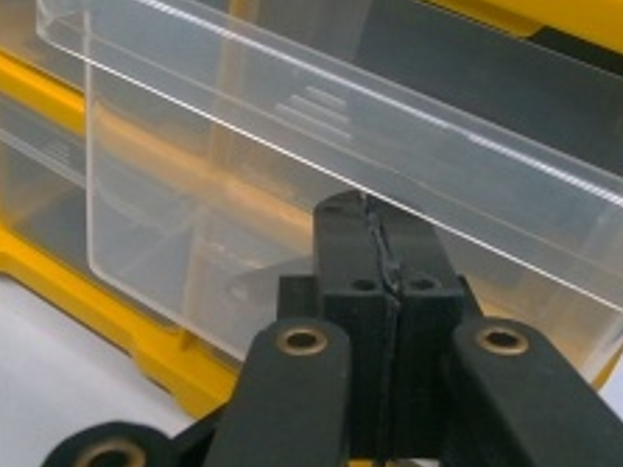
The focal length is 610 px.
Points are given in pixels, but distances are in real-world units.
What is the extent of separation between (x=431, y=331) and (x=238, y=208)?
7.2 cm

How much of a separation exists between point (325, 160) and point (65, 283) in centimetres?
21.8

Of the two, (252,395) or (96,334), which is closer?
(252,395)

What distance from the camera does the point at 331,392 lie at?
0.063 metres

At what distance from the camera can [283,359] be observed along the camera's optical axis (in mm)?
69

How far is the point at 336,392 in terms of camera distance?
0.063 meters

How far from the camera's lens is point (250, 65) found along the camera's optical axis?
9.1 centimetres

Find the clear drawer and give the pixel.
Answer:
[378,130]

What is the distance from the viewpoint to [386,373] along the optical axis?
8.4cm

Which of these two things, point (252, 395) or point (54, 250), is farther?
point (54, 250)

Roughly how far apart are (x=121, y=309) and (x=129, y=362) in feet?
0.089

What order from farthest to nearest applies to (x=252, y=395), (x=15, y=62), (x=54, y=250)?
1. (x=54, y=250)
2. (x=15, y=62)
3. (x=252, y=395)

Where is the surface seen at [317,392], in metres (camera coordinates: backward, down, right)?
(-0.063, 0.016, 0.001)

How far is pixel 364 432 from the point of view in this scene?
0.084m

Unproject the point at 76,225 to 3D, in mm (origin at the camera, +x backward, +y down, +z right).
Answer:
(-264, -4, -102)

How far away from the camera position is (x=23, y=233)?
0.940 feet

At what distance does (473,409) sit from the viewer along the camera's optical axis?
6.7 cm

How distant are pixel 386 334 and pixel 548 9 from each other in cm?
8.9
